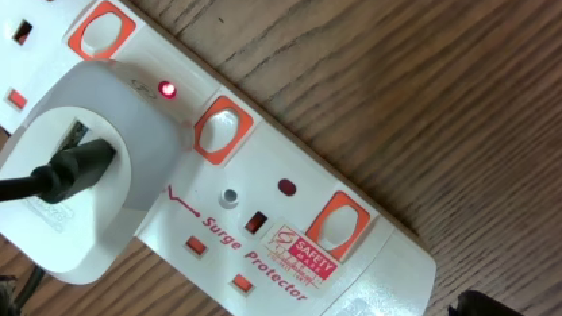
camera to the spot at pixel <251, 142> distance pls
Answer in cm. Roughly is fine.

about 15 cm

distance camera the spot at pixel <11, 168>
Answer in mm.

about 123 mm

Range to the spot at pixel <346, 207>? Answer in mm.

about 159 mm

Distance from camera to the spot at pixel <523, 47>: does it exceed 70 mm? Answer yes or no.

yes

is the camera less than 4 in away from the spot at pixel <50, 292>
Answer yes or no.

no

